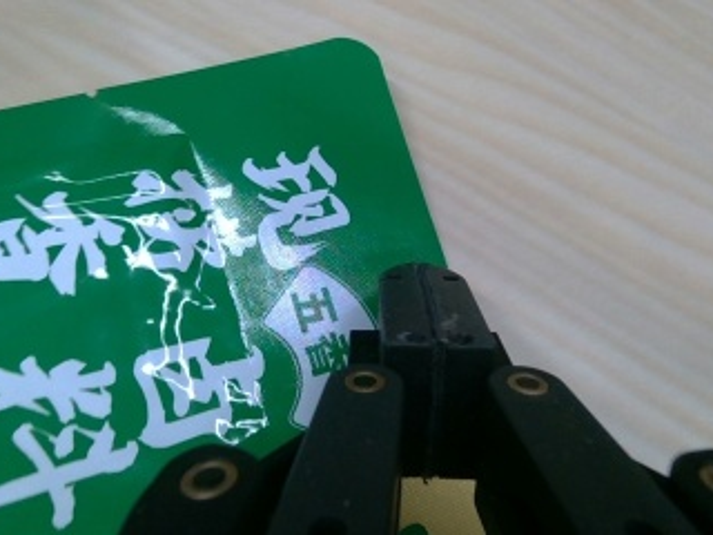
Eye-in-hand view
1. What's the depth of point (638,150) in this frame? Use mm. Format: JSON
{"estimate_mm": 140}
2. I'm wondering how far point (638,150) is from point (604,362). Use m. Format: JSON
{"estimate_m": 0.066}
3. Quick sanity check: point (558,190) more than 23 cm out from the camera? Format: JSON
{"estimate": false}
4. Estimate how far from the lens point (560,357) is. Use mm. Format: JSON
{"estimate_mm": 117}
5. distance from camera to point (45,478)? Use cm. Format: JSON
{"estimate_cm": 7.8}
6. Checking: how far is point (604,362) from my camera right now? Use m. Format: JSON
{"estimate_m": 0.117}
